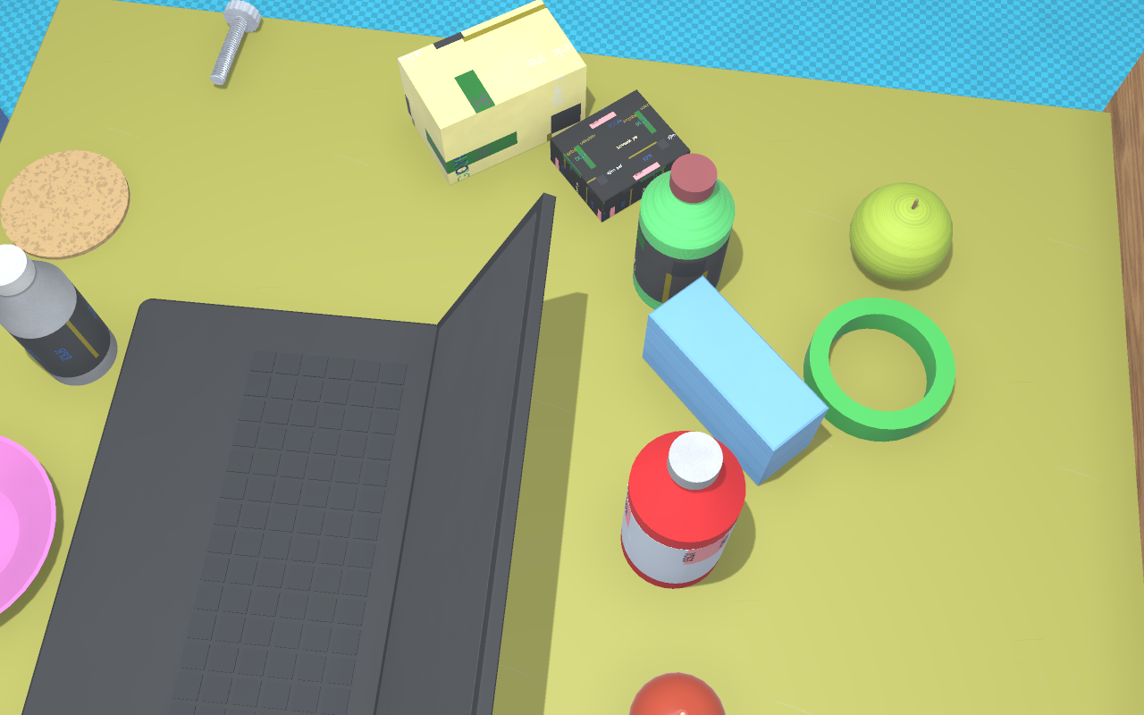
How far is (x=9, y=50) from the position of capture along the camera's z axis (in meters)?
1.886

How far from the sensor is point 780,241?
88.9cm

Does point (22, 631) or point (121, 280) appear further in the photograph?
point (121, 280)

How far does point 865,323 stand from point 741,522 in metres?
0.178

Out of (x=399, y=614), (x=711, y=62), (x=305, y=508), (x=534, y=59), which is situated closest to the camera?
(x=399, y=614)

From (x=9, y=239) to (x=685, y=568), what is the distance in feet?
1.874

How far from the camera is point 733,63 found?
1882 mm

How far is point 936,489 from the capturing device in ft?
2.644

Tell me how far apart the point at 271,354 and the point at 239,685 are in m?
0.232

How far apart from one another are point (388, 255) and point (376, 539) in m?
0.226

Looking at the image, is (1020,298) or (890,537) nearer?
(890,537)

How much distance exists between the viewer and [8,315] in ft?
2.446

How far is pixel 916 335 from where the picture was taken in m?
0.837

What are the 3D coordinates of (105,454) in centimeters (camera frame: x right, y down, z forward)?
(-32.3, 6.7, 80.1)

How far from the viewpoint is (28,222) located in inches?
34.95

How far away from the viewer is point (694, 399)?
80.7 centimetres

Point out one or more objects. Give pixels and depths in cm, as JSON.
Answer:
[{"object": "box", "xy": [616, 154], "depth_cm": 88.6}, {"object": "coaster", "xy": [65, 205], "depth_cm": 89.5}]

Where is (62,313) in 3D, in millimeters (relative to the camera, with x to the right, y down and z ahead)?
(-335, -29, 761)
